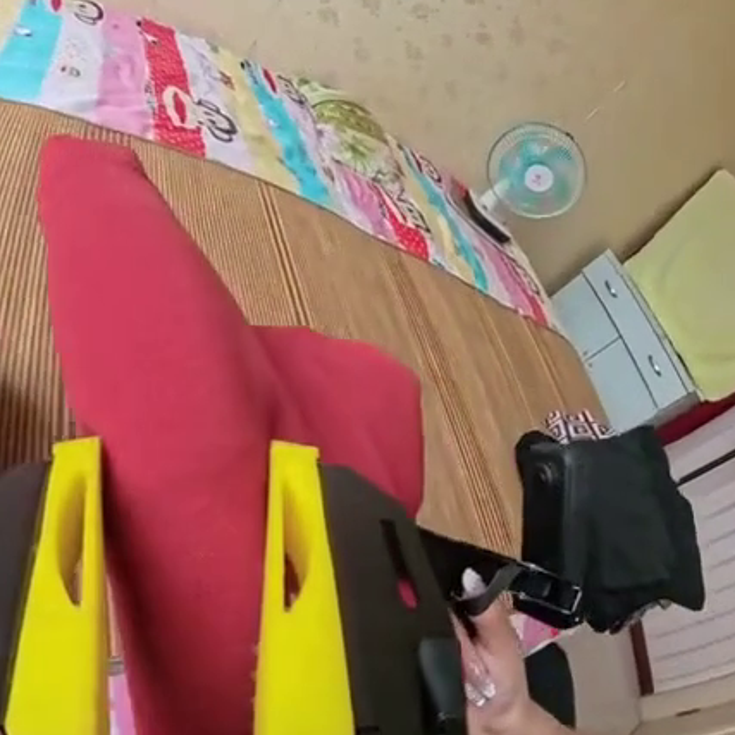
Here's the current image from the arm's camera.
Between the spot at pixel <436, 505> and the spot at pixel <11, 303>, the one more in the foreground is the spot at pixel <11, 303>.
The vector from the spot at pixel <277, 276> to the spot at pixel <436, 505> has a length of 446 millimetres.
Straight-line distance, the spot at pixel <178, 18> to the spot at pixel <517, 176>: 1306 millimetres.
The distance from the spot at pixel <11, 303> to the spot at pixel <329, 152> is 1131 millimetres.
